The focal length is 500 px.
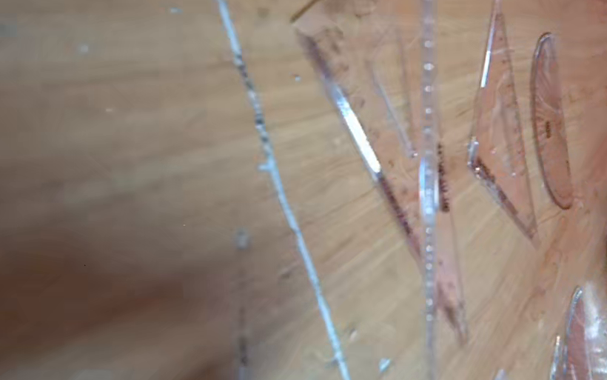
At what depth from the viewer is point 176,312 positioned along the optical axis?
0.096 m

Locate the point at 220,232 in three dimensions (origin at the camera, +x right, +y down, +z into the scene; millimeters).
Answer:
(-14, 7, 102)

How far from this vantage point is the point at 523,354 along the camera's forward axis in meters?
0.213

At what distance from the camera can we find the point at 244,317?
106 millimetres

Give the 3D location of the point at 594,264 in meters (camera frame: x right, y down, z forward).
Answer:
(0.205, 0.050, 0.317)

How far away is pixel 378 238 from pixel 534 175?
0.136m

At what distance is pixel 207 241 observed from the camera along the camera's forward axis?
0.330ft

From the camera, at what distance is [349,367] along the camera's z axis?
0.128 meters

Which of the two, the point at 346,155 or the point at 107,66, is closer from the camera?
the point at 107,66

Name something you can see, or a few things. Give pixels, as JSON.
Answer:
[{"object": "clear ruler", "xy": [427, 74]}]

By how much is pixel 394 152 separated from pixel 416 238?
26 millimetres

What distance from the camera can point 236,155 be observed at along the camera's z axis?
106 millimetres

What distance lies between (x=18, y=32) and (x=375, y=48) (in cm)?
8.6

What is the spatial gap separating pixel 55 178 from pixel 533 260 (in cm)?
20.9

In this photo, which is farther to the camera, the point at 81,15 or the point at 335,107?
the point at 335,107

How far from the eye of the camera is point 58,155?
0.275 ft

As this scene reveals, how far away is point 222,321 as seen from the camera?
0.336 ft

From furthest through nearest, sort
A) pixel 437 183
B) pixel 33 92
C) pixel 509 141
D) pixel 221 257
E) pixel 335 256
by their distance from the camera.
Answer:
pixel 509 141, pixel 437 183, pixel 335 256, pixel 221 257, pixel 33 92
